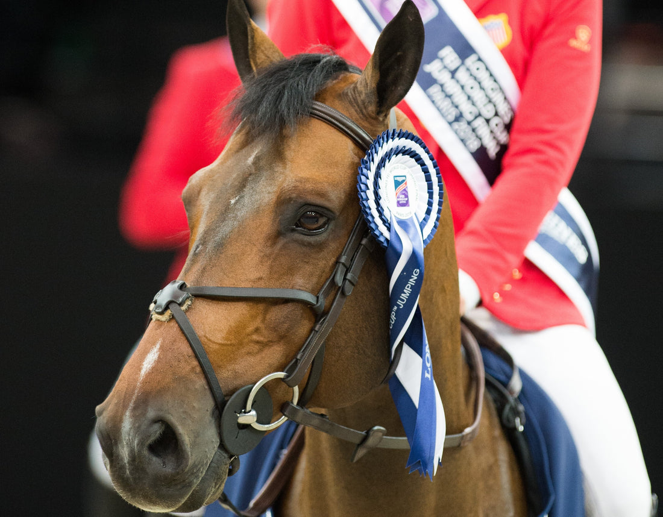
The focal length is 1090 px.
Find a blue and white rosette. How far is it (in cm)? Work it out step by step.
Pixel: (405, 238)
Endpoints: (395, 129), (424, 474)
Size in the image = sqrt((424 - 395)**2 + (474 - 129)**2) = 346 px
True size ~ 43.0 cm
Distance from the camera = focal length * true size / size in the image = 1090 * 43.0 / 346 = 135.5 cm
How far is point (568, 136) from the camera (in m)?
1.718
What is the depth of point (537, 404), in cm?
164.3
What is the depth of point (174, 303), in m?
1.225
